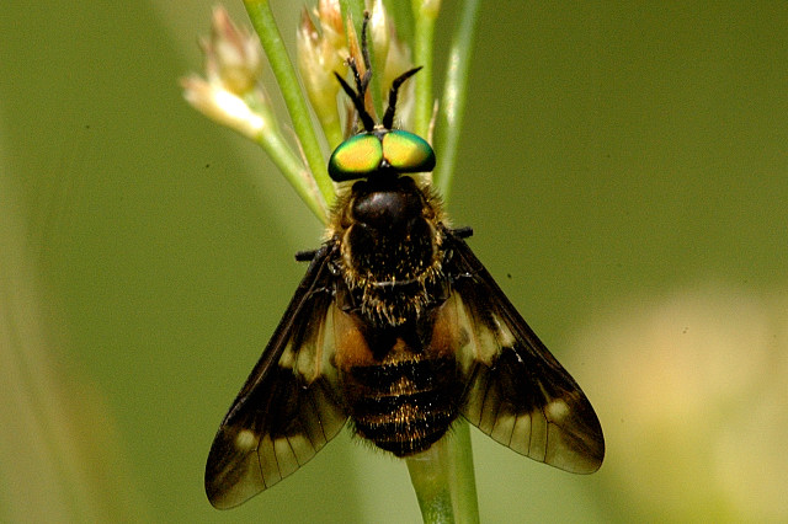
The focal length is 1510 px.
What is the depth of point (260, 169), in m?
0.057
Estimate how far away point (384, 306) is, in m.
0.043
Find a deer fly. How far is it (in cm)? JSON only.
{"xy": [394, 333], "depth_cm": 4.3}
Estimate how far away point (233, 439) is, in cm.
4.2
